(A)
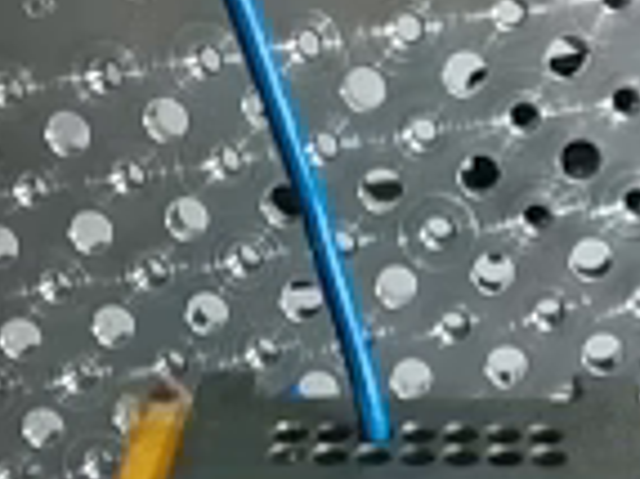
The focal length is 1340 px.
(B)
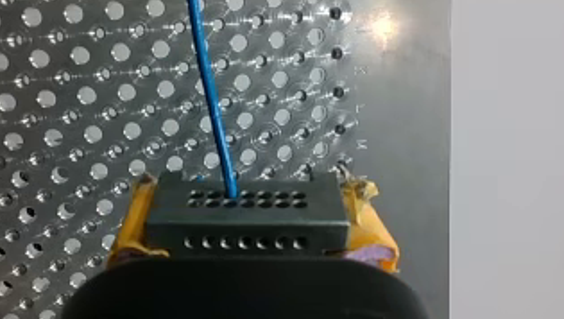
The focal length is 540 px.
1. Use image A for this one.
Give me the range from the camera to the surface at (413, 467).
Close to 4.5 in.
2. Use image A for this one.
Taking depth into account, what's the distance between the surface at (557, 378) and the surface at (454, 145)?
They're about 2.2 in apart.
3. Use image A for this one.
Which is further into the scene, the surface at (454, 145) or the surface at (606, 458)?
The surface at (454, 145), it's more distant.
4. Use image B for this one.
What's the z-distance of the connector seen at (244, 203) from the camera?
Roughly 4.7 in.
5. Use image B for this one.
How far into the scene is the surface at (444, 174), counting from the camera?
Looks like 13.3 in.
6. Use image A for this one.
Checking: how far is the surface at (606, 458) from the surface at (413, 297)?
About 7.0 in apart.
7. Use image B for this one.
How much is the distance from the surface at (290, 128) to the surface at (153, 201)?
It's about 7.9 in.
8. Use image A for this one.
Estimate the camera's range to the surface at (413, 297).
11.5 in from the camera.
